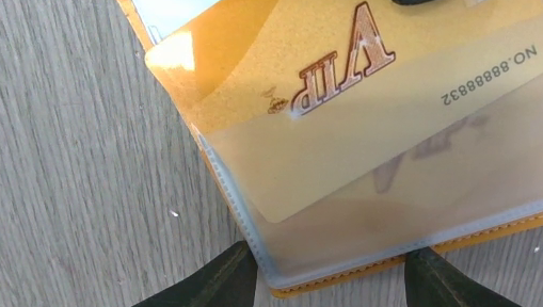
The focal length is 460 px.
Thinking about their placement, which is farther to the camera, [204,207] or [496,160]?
[204,207]

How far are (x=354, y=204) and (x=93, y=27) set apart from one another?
0.081 m

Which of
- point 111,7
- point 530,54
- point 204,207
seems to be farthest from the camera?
point 204,207

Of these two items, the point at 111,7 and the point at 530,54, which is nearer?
the point at 530,54

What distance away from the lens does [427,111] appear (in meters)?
0.108

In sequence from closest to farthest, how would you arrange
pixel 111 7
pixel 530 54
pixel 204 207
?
1. pixel 530 54
2. pixel 111 7
3. pixel 204 207

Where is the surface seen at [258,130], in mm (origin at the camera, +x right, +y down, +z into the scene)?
(-3, -5, 115)

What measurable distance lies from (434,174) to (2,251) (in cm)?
13.8

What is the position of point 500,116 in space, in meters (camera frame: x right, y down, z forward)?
(0.056, -0.009, 0.107)

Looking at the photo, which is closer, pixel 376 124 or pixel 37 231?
pixel 376 124

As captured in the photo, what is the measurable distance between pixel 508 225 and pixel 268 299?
0.273 ft

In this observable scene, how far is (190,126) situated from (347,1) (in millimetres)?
48

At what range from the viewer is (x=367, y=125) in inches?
4.39

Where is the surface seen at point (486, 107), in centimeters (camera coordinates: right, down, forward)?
(5.2, -1.1, 10.6)

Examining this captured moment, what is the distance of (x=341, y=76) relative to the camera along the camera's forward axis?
108mm

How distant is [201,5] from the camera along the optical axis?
10.7cm

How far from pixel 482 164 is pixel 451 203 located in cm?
1.3

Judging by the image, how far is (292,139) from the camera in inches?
4.54

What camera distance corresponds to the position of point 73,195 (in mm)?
149

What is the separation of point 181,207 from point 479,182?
0.289 feet

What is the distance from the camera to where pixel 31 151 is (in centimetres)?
14.4

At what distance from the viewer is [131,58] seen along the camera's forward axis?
13.1 centimetres

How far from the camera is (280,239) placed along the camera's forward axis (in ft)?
0.416
